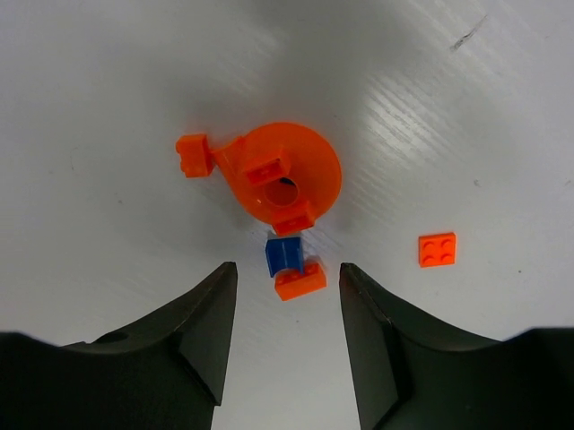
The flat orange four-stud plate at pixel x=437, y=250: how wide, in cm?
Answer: 1.7cm
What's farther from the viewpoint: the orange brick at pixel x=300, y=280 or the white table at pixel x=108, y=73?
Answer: The orange brick is further away.
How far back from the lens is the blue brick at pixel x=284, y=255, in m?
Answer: Estimated at 0.166m.
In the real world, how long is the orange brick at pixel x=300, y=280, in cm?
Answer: It comes to about 2.5cm.
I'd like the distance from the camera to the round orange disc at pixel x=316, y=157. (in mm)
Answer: Approximately 137mm.
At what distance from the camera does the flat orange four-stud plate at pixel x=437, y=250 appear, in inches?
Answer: 6.4in from the camera.
